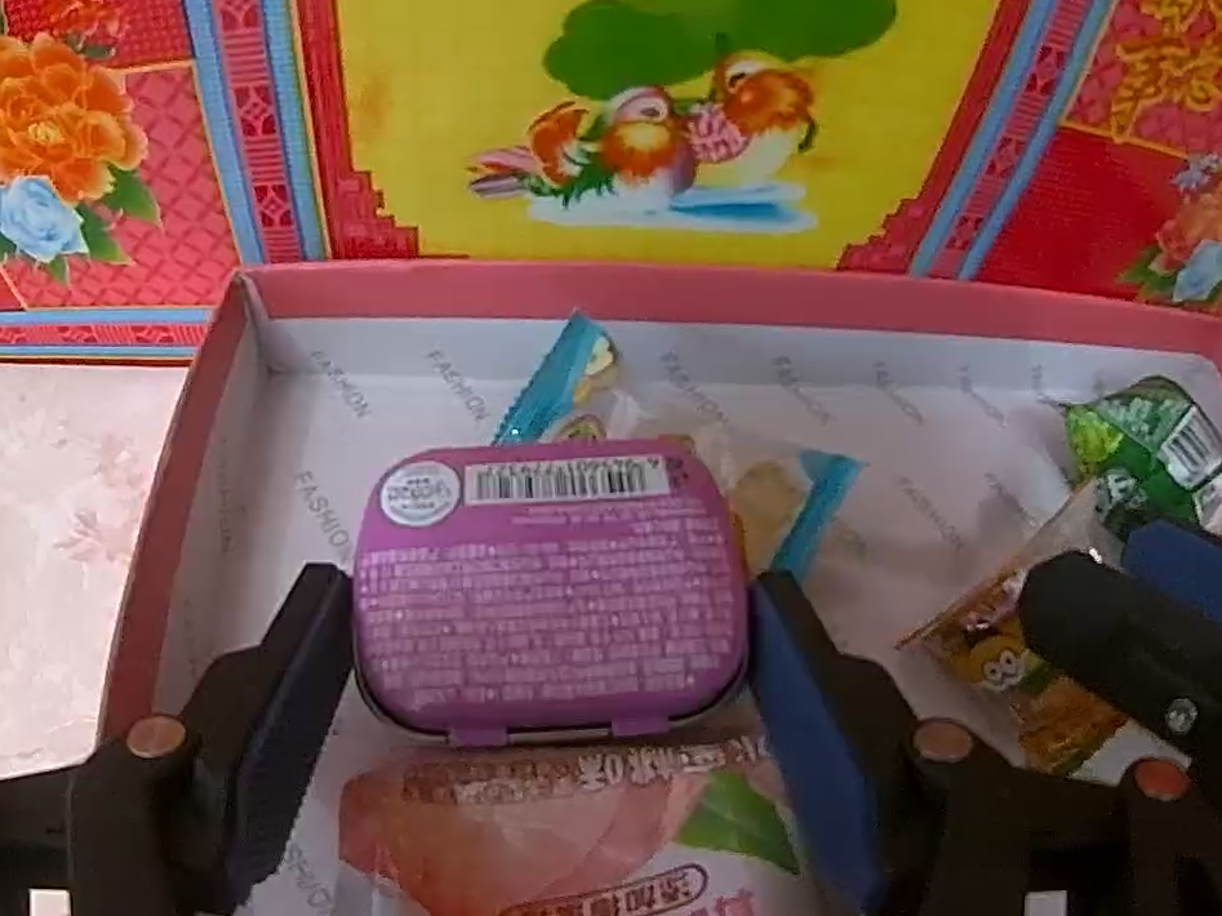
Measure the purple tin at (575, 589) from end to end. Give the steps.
True size ≈ 5.6 cm
Edge pixels: (355, 604), (743, 579)
Apparent size = √((743 − 355)² + (604 − 579)²) = 389 px
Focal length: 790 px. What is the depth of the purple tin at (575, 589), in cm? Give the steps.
Distance from the camera = focal length × true size ÷ apparent size = 790 × 5.6 ÷ 389 = 11.4 cm
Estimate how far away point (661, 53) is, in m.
0.125
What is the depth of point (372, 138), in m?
0.136
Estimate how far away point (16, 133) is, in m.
0.125
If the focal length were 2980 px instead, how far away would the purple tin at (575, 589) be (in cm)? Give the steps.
Distance from the camera = focal length × true size ÷ apparent size = 2980 × 5.6 ÷ 389 = 42.9 cm
